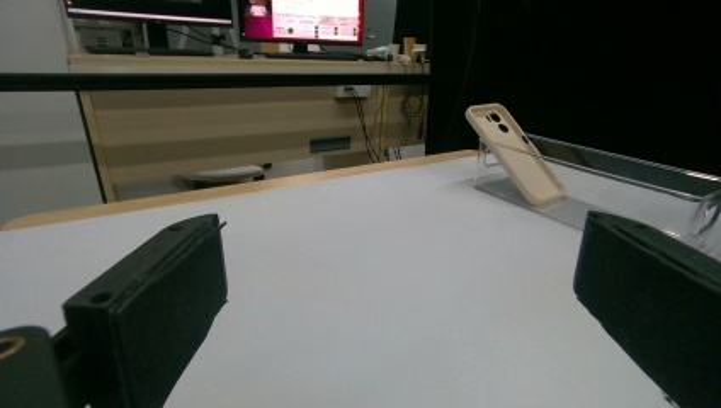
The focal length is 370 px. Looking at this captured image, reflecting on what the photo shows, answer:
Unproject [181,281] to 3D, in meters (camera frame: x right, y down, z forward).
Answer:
(-0.034, 0.015, 0.070)

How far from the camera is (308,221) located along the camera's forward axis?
16.09 inches

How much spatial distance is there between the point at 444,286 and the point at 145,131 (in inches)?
53.00

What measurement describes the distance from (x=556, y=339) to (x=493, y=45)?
1.320 meters

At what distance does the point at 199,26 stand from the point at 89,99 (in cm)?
62.9

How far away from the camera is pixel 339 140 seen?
1.735 meters

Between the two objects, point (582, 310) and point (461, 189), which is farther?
point (461, 189)

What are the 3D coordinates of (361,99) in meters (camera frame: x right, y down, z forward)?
(0.008, -0.478, 1.699)

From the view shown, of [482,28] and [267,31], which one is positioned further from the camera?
[267,31]

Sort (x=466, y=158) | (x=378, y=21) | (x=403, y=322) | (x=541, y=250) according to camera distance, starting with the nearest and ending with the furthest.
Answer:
(x=403, y=322) → (x=541, y=250) → (x=466, y=158) → (x=378, y=21)

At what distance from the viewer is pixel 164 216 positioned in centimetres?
40.5

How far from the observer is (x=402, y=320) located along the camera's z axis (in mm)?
264

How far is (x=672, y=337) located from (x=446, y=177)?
51.8 centimetres

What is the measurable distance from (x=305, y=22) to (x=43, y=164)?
122.1cm

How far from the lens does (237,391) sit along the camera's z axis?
0.204 meters

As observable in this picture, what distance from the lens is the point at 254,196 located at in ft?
1.549

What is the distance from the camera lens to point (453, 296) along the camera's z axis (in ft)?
0.959

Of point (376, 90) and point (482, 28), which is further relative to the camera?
point (376, 90)

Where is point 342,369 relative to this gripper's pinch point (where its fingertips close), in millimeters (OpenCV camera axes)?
(-21, 94, 109)

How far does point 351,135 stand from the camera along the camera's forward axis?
5.754 feet

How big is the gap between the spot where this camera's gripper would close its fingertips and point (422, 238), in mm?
277

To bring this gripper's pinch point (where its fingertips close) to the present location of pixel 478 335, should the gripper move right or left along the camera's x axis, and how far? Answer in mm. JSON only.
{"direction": "right", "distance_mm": 71}

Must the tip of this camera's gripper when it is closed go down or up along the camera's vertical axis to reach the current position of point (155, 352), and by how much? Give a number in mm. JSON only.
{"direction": "down", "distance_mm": 19}

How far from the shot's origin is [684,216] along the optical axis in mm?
386

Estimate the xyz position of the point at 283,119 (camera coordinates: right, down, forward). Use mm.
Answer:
(-323, -352, 1556)

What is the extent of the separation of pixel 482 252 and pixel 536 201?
0.522 ft

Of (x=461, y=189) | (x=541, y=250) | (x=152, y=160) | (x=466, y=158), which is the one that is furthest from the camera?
(x=152, y=160)
